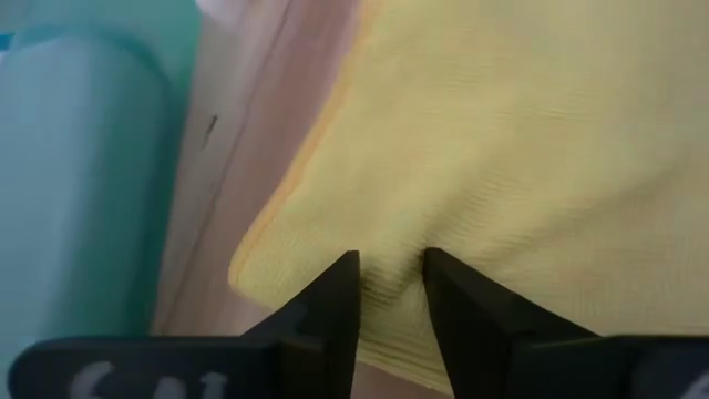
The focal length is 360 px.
How far is the spot at (60,147) away from the spot at (493,29) in m? Tell me briefly. -> It comes to 0.151 metres.
How far is the spot at (451,299) away from the spot at (551,62) in m? Tell me briefly. -> It comes to 0.085 metres.
How far is the spot at (409,136) away from the spot at (53,288) in m? Tell me briefly. -> It comes to 0.119 metres.
delta depth the spot at (275,277) vs the spot at (451,299) in m? Tell me briefly. -> I'd say 0.036 metres.
